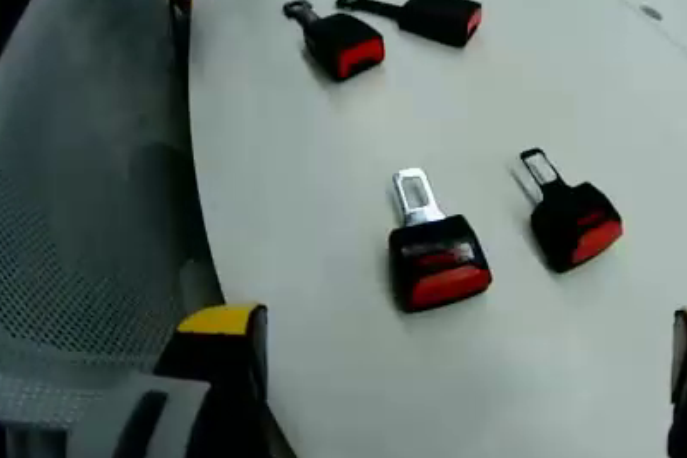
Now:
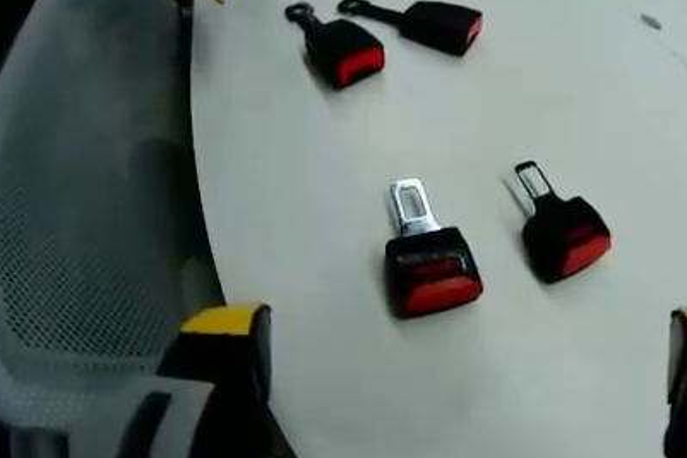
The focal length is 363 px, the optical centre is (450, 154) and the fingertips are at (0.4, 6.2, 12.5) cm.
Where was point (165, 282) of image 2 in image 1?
[164, 282]
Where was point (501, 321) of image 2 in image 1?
[511, 313]
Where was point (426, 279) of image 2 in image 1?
[432, 270]
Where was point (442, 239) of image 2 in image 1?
[448, 228]
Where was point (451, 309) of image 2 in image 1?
[459, 301]
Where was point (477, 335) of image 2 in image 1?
[486, 328]
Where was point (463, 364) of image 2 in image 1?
[471, 359]
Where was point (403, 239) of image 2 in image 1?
[407, 229]
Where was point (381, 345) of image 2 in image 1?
[385, 341]
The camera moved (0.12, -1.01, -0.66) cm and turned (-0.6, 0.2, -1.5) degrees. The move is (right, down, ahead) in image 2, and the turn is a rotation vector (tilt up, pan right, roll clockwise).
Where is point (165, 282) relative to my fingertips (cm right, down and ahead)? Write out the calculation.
In image 1: (164, 282)
Lens distortion: too large to triangulate
Depth ≈ 16.4 cm
Right of the camera ≈ -17.8 cm
Down from the camera ≈ 8.0 cm
Offset = (right, down, depth) - fingertips = (-17.8, 8.0, 16.4) - (0.4, 6.2, 12.5) = (-18.2, 1.8, 3.9) cm
Would closing now pinch that exact spot? no
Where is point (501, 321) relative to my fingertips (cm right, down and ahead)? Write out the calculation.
In image 1: (511, 313)
Lens distortion: too large to triangulate
Depth ≈ 20.3 cm
Right of the camera ≈ 3.1 cm
Down from the camera ≈ 10.2 cm
Offset = (right, down, depth) - fingertips = (3.1, 10.2, 20.3) - (0.4, 6.2, 12.5) = (2.7, 4.0, 7.8) cm
Would closing now pinch that exact spot? no
